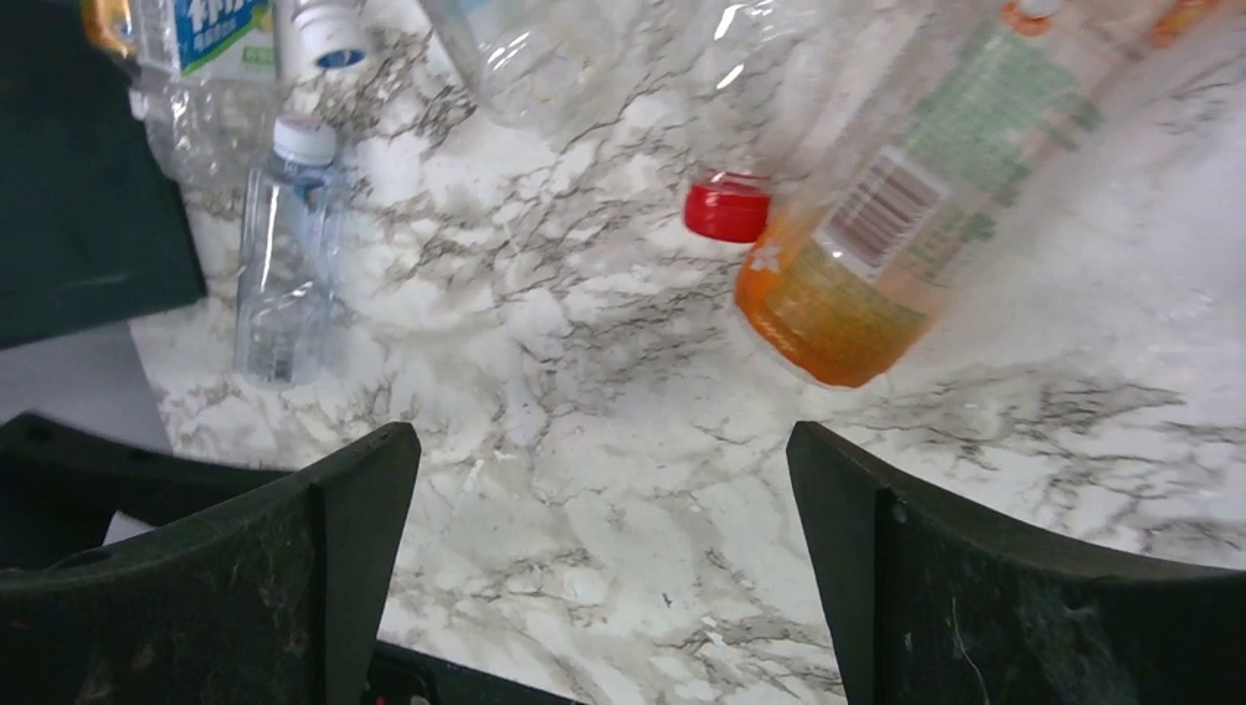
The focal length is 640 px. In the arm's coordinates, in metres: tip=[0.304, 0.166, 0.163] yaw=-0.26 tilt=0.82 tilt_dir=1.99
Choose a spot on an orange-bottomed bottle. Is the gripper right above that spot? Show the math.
Orange-bottomed bottle: pixel (867, 250)
Spot straight below the gripper: (803, 319)
Offset right in the image ≈ 0.038 m
Offset up in the image ≈ 0.038 m
Image right, in the arm's axes = (cos(yaw), sin(yaw)) = (cos(-0.26), sin(-0.26)) = (0.966, -0.257)
Image up, in the arm's axes = (-sin(yaw), cos(yaw)) = (0.257, 0.966)
Move = offset right * image right + offset up * image up = 0.038 * (0.966, -0.257) + 0.038 * (0.257, 0.966) = (0.046, 0.027) m
Goal = tip + move = (0.304, 0.166) + (0.046, 0.027) = (0.350, 0.193) m
Length of the move = sqrt(0.046^2 + 0.027^2) = 0.053 m
Lined up (within 0.02 m)? 0.053 >= 0.02, so no
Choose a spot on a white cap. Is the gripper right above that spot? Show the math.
White cap: pixel (304, 141)
Spot straight below the gripper: (803, 319)
Offset right in the image ≈ -0.275 m
Offset up in the image ≈ 0.079 m
Image right, in the arm's axes = (cos(yaw), sin(yaw)) = (cos(-0.26), sin(-0.26)) = (0.966, -0.257)
Image up, in the arm's axes = (-sin(yaw), cos(yaw)) = (0.257, 0.966)
Move = offset right * image right + offset up * image up = -0.275 * (0.966, -0.257) + 0.079 * (0.257, 0.966) = (-0.245, 0.147) m
Goal = tip + move = (0.304, 0.166) + (-0.245, 0.147) = (0.059, 0.313) m
Length of the move = sqrt((-0.245)^2 + 0.147^2) = 0.286 m
Lined up (within 0.02 m)? 0.286 >= 0.02, so no
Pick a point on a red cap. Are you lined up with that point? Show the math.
Red cap: pixel (726, 207)
Spot straight below the gripper: (803, 319)
Offset right in the image ≈ -0.016 m
Offset up in the image ≈ 0.049 m
Image right, in the arm's axes = (cos(yaw), sin(yaw)) = (cos(-0.26), sin(-0.26)) = (0.966, -0.257)
Image up, in the arm's axes = (-sin(yaw), cos(yaw)) = (0.257, 0.966)
Move = offset right * image right + offset up * image up = -0.016 * (0.966, -0.257) + 0.049 * (0.257, 0.966) = (-0.003, 0.051) m
Goal = tip + move = (0.304, 0.166) + (-0.003, 0.051) = (0.301, 0.217) m
Length of the move = sqrt((-0.003)^2 + 0.051^2) = 0.051 m
Lined up (within 0.02 m)? 0.051 >= 0.02, so no
